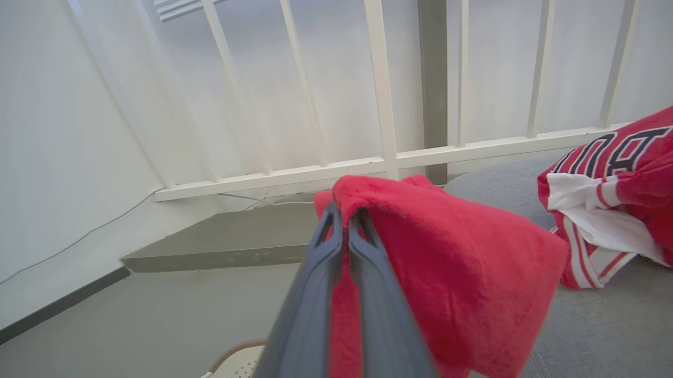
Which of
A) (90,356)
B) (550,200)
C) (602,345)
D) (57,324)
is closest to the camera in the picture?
(602,345)

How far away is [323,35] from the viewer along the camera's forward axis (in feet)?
2.79

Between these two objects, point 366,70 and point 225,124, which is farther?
point 225,124

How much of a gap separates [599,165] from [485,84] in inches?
30.41

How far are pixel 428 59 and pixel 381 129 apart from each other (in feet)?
0.98

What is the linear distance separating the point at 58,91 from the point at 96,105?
0.10 meters

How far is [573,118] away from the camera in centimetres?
87.2

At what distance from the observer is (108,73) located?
2.424 feet

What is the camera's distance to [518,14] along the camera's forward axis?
743 mm

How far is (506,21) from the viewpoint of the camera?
0.76 metres

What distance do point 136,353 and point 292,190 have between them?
0.74 metres

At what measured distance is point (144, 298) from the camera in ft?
2.70

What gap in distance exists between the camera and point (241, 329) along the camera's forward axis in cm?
65.9

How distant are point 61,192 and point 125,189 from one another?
6.68 inches

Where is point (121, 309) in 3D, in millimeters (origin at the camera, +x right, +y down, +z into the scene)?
(-705, 399, 801)

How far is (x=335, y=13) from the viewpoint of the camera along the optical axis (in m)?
0.81

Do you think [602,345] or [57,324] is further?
[57,324]

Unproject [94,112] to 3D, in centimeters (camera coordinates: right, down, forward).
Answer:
(-75.2, -23.3, 75.9)

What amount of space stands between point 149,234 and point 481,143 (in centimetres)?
120.1

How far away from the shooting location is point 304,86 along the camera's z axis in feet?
2.29

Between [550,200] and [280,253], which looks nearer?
[550,200]

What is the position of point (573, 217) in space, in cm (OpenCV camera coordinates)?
(21.5, 2.7, 22.7)

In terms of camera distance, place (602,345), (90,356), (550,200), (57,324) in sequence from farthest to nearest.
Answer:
(57,324) → (90,356) → (550,200) → (602,345)
